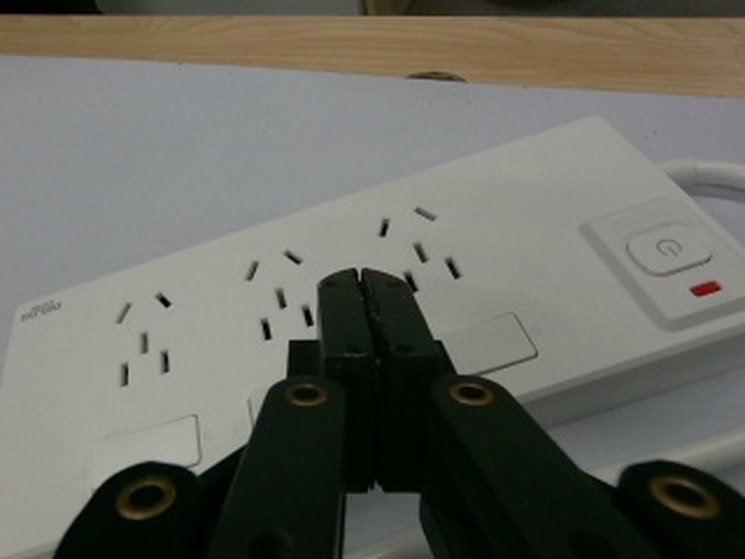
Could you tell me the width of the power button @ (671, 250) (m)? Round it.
0.02 metres
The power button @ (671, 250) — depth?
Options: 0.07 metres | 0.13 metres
0.13 metres
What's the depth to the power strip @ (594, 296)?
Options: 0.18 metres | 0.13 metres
0.13 metres
